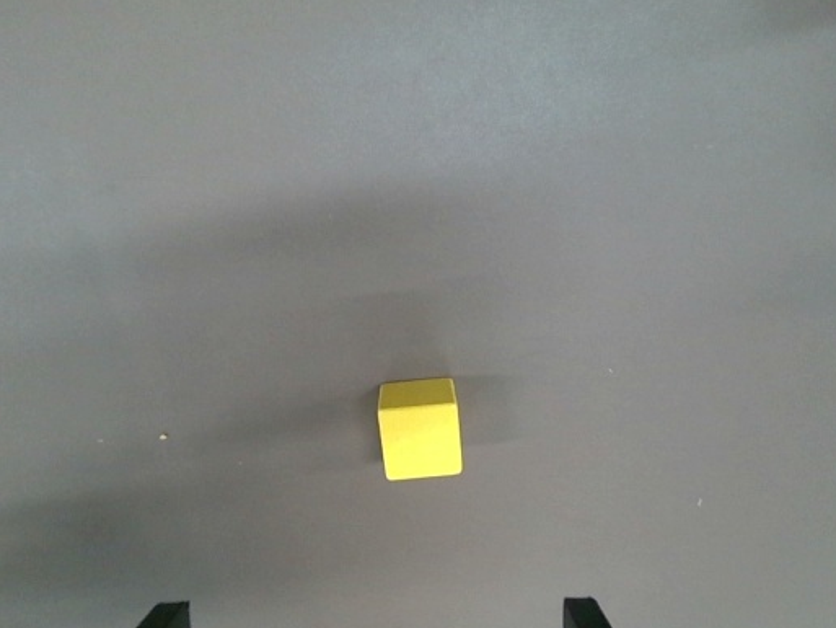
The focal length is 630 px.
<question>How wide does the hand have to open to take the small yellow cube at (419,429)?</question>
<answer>Around 5.1 cm, I'd say.</answer>
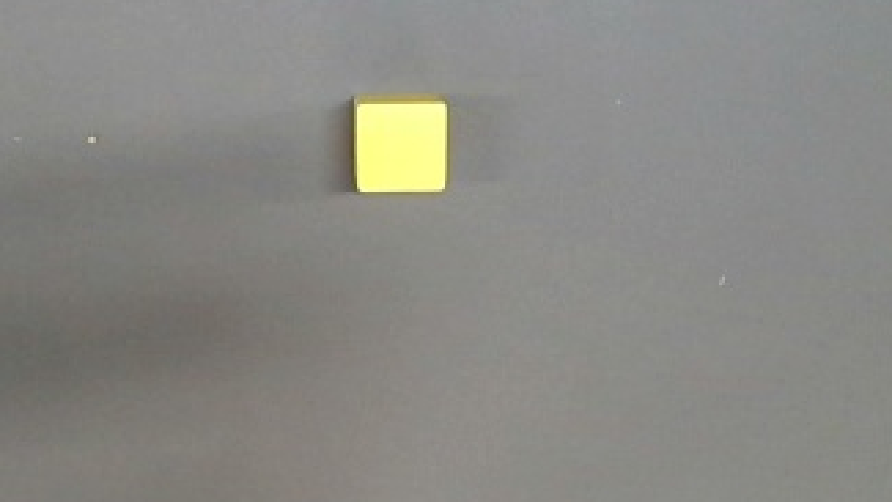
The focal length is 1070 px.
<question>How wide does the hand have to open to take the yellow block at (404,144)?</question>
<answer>Around 5.3 cm, I'd say.</answer>
